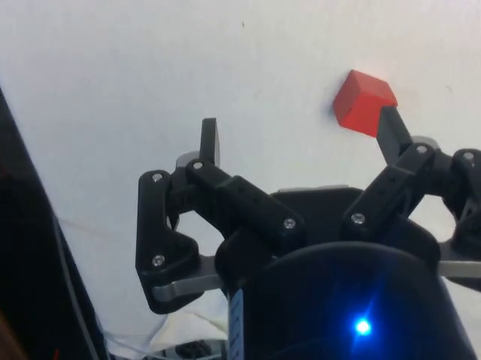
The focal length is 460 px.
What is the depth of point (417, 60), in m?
0.527
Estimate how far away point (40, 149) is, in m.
0.603
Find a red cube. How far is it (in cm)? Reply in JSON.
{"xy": [363, 94], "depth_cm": 49.7}
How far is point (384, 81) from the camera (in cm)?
54.3
